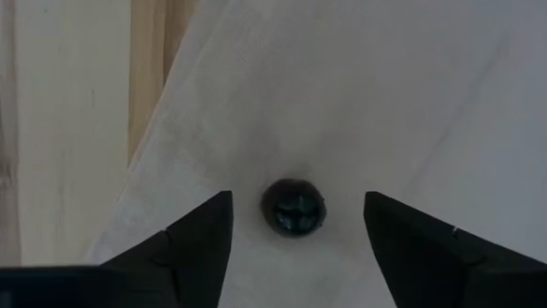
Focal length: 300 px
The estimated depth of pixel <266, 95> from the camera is 12.2 cm.
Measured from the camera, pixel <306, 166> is 13.0 cm away.
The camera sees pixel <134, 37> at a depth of 12.1 cm.
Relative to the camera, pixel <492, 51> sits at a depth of 13.0 cm.
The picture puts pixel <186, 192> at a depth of 12.7 cm.
